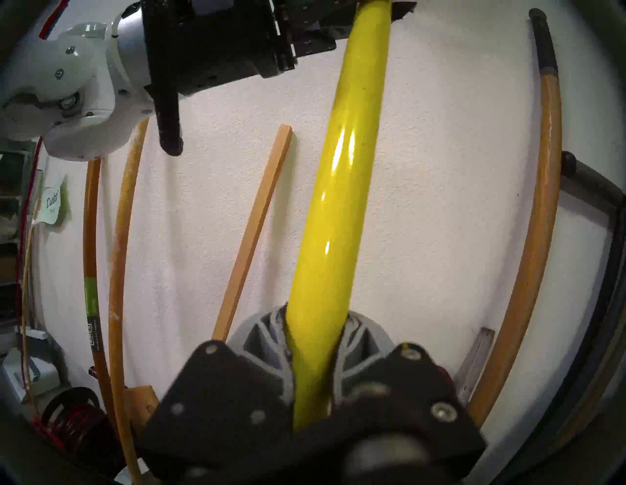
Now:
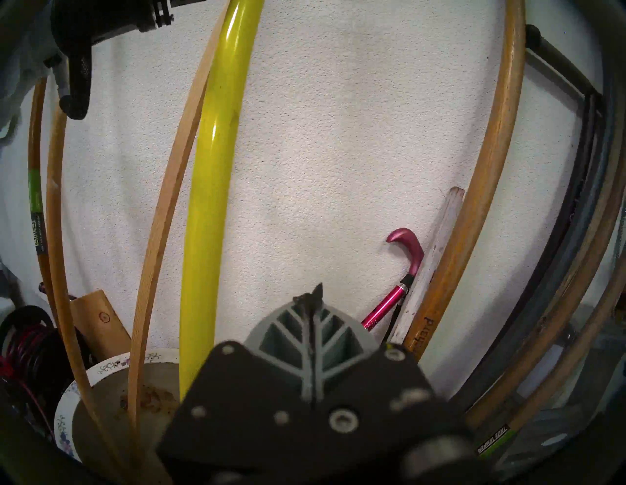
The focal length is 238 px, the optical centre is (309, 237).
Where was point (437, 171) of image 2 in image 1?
[468, 312]
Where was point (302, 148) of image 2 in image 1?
hidden
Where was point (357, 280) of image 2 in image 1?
hidden
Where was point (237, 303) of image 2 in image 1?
hidden
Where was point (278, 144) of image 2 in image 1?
hidden
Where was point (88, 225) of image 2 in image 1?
[144, 329]
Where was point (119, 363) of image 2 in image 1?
hidden
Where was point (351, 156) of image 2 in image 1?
[384, 299]
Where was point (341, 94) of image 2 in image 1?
[374, 245]
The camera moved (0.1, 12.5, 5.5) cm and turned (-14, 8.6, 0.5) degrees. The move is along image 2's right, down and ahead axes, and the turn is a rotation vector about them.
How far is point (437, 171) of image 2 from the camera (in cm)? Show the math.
In image 1: (468, 312)
Lens distortion: too large to triangulate
Depth by eye ≈ 34.6 cm
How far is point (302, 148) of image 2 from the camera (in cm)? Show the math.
In image 1: hidden, so can't triangulate
Depth by eye ≈ 35.6 cm
